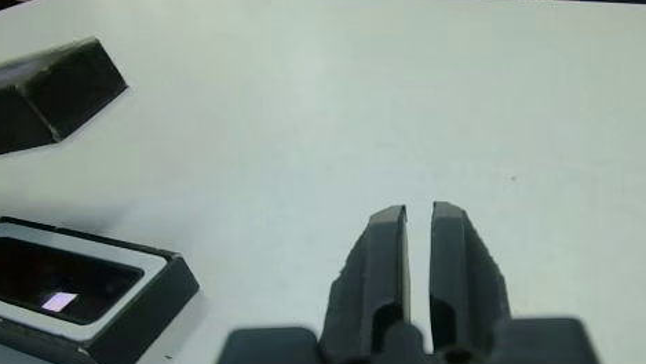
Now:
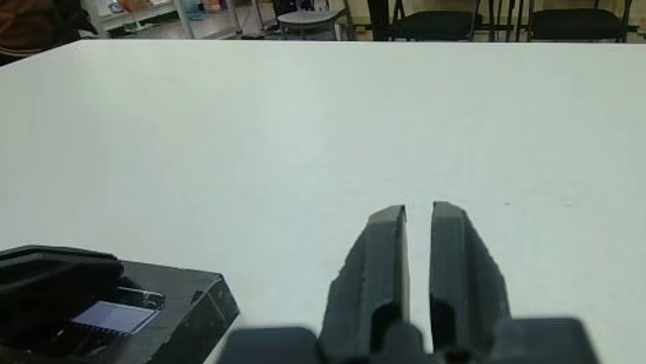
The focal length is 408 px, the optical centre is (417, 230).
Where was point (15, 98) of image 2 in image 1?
[11, 44]
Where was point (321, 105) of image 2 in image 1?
[322, 60]
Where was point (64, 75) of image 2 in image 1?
[61, 20]
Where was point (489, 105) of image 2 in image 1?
[502, 67]
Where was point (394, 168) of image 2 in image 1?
[392, 132]
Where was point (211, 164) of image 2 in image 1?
[199, 119]
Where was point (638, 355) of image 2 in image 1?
[641, 354]
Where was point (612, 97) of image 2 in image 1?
[638, 63]
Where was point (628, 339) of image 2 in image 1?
[631, 336]
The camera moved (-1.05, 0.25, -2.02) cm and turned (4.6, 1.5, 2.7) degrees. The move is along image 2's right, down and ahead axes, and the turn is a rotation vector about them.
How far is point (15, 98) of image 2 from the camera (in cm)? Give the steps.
Match in image 1: (11, 44)
Lens distortion: too large to triangulate
Depth by eye ≈ 52.6 cm
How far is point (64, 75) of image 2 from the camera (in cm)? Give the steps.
Match in image 1: (61, 20)
Lens distortion: too large to triangulate
Depth by eye ≈ 60.3 cm
